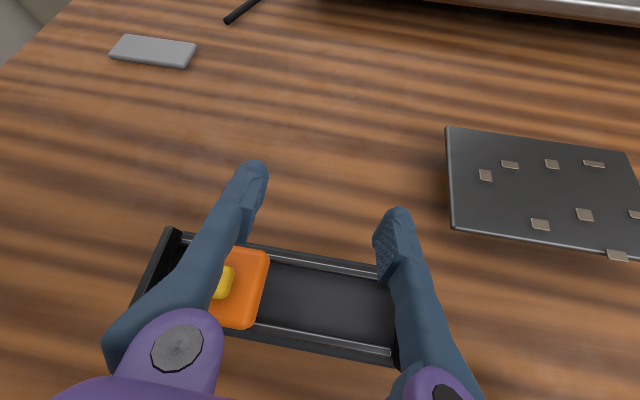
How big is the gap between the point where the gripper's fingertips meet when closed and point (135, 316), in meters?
0.097

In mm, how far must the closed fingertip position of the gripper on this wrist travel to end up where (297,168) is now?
182

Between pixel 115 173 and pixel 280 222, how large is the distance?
0.226m

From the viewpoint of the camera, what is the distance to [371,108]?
355 millimetres

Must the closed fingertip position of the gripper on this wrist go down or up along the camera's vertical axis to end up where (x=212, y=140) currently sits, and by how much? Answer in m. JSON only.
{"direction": "up", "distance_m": 0.087}

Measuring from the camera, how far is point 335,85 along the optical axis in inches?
14.67

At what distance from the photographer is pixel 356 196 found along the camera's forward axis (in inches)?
11.58

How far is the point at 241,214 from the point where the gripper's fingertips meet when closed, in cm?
5.3

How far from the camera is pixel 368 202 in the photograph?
29.1 cm

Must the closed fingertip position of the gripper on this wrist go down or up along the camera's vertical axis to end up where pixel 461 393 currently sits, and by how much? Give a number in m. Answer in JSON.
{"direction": "down", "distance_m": 0.046}

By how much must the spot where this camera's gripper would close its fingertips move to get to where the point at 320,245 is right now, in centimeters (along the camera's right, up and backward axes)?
(-0.2, -4.9, -13.2)

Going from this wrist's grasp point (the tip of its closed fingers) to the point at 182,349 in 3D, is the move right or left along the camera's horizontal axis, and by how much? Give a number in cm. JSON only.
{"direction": "left", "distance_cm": 3.1}

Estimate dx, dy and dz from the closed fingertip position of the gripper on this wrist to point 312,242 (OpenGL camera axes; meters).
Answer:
(-0.011, -0.046, -0.133)

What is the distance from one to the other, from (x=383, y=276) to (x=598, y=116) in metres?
0.504

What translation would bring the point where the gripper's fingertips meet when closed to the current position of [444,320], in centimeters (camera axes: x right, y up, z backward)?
(4.1, -3.8, 5.6)

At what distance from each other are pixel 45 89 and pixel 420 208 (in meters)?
0.577

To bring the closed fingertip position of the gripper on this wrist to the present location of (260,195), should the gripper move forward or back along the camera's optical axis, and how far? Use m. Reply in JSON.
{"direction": "back", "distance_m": 0.021}

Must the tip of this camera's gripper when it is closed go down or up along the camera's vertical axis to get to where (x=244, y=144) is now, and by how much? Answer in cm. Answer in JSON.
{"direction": "up", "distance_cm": 8.1}

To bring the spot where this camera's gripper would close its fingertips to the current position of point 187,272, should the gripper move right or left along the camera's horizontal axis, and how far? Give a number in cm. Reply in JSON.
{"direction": "left", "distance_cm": 3.9}

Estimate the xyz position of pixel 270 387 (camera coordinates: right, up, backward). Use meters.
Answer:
(-0.046, -0.173, -0.214)
